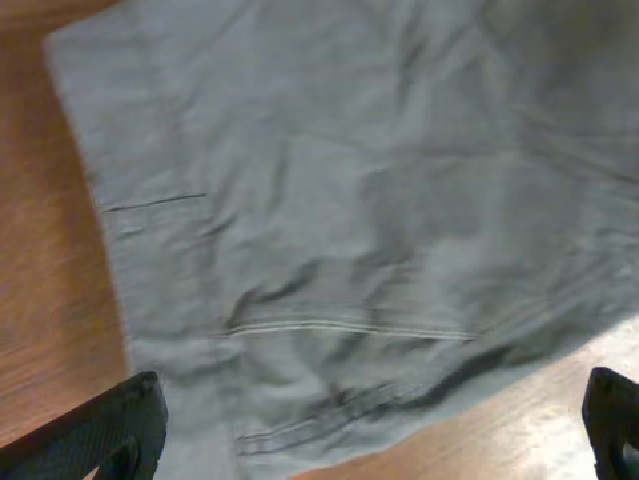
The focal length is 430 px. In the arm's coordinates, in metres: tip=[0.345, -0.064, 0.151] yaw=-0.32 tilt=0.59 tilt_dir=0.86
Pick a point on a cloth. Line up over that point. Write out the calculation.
Cloth: at (413, 182)
Going straight down, the gripper lands at: (312, 326)
Gap right in the picture ≈ 0.056 m
Gap up in the picture ≈ 0.080 m
Picture right, in the arm's axes = (cos(yaw), sin(yaw)) = (cos(-0.32), sin(-0.32)) = (0.949, -0.315)
Picture up, in the arm's axes = (-sin(yaw), cos(yaw)) = (0.315, 0.949)
Move = gap right · picture right + gap up · picture up = 0.056 · (0.949, -0.315) + 0.080 · (0.315, 0.949) = (0.078, 0.058) m
Target = tip + move = (0.345, -0.064) + (0.078, 0.058) = (0.423, -0.006) m
Length of the move = √(0.078² + 0.058²) = 0.097 m
Lined up to begin with (within 0.02 m)? 0.097 ≥ 0.02, so no
